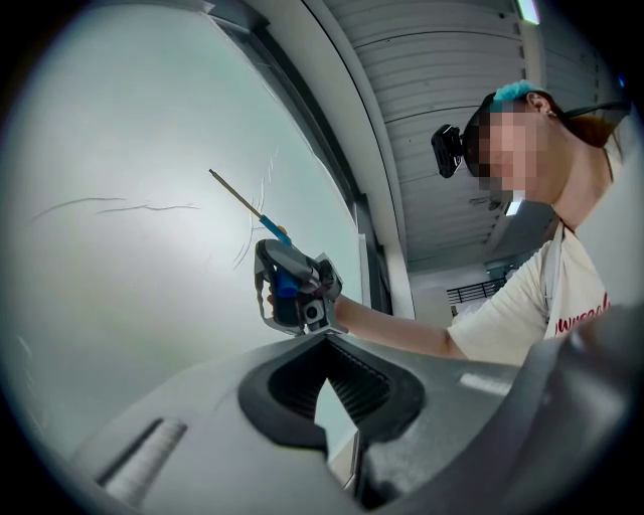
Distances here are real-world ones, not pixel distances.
Q: distance between point x=412, y=254 and point x=423, y=242?
About 0.39 m.
From this vantage point, how far off is point x=455, y=263?
Somewhere near 2.59 m.
Along the viewing direction, how far away is point x=412, y=254?
The camera is 2.73 m from point x=412, y=254.
please estimate depth for point x=455, y=179
Maybe 1.37 m.
What's the camera depth reading for point x=239, y=226?
Roughly 0.26 m.
